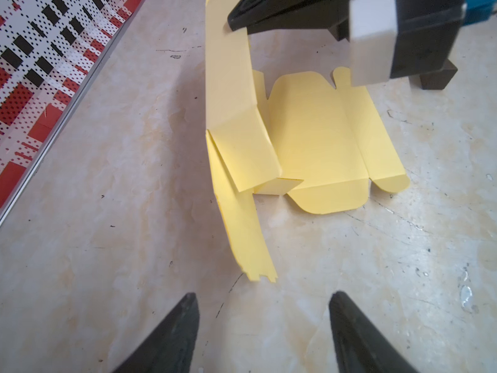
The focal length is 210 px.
> Determine the lateral and vertical displacement of the end effector required to align it with the box at 234,96 in the gripper's frame. In centimeters, please. Round it. Positive means right and up.
-2, 7
> What forward advance puts the fingertips level with the box at 234,96 in centimeters? Round it.
9
